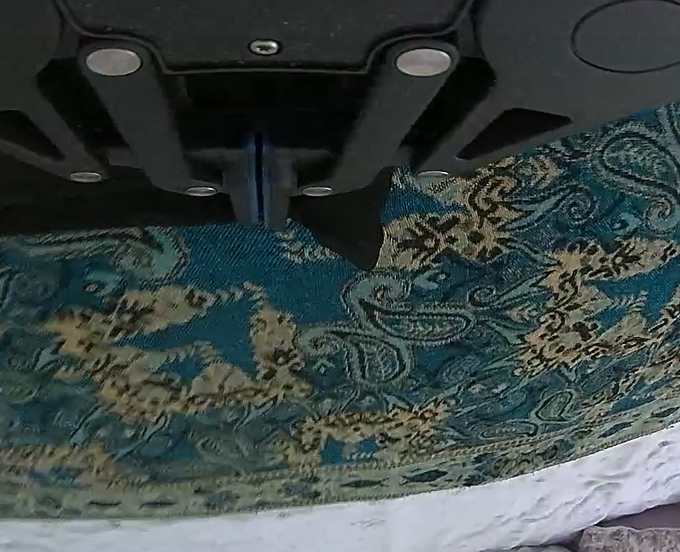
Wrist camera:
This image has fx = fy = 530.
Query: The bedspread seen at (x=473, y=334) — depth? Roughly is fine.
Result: 26 centimeters
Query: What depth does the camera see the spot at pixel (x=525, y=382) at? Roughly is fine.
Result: 31 centimeters
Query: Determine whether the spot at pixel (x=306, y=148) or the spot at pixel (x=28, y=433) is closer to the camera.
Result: the spot at pixel (x=306, y=148)
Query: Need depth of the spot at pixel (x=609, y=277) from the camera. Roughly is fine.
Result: 24 centimeters
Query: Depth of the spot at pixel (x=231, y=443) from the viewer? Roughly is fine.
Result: 32 centimeters
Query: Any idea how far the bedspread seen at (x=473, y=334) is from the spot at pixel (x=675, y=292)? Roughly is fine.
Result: 12 centimeters
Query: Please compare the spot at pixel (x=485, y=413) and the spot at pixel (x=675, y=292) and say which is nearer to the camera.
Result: the spot at pixel (x=675, y=292)
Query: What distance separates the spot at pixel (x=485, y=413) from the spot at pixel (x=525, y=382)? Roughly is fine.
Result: 4 centimeters
